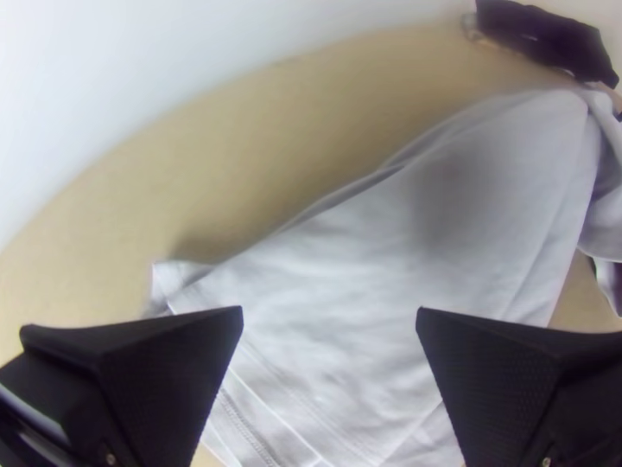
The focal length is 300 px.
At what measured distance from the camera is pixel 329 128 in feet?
0.933

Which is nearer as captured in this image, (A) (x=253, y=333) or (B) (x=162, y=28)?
(A) (x=253, y=333)

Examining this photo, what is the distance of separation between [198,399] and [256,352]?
0.101 metres

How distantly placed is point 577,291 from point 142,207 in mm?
388

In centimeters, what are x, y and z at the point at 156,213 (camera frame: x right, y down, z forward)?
(-14.3, -1.9, 25.1)

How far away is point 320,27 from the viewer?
54.9cm

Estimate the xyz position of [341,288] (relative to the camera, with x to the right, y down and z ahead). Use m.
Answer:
(0.019, 0.034, 0.182)

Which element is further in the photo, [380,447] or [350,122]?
[350,122]

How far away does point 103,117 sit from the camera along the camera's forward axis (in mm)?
443

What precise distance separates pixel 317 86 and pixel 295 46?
320 millimetres

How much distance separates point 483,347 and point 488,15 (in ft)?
1.951

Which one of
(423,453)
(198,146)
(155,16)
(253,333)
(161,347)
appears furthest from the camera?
(155,16)

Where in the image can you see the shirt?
(383, 250)

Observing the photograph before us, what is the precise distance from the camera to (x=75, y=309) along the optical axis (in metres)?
0.203

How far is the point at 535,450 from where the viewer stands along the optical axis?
0.036 meters

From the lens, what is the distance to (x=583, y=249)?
16.9 cm

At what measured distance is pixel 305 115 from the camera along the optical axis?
0.303 metres

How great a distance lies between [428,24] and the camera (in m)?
0.485
